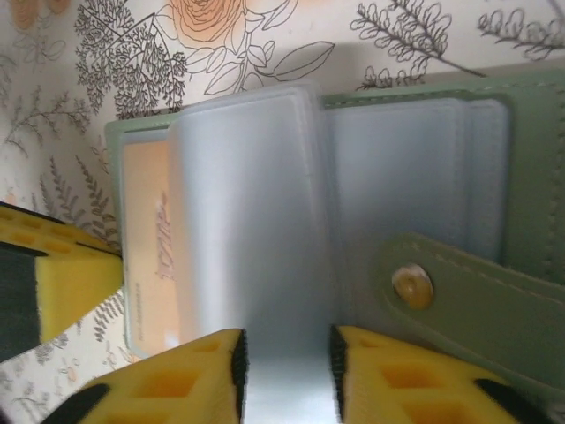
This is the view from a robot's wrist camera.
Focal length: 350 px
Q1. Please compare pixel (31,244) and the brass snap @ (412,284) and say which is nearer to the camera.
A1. The brass snap @ (412,284), I think.

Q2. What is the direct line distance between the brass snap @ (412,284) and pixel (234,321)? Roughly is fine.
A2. Straight line: 5 centimetres.

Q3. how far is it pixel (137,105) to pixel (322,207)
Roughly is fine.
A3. Looks like 10 centimetres.

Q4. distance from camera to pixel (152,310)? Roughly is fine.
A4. 14 centimetres, roughly.

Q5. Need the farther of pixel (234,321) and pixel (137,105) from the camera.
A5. It would be pixel (137,105).

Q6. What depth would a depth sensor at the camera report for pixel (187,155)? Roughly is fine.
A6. Maybe 10 centimetres.

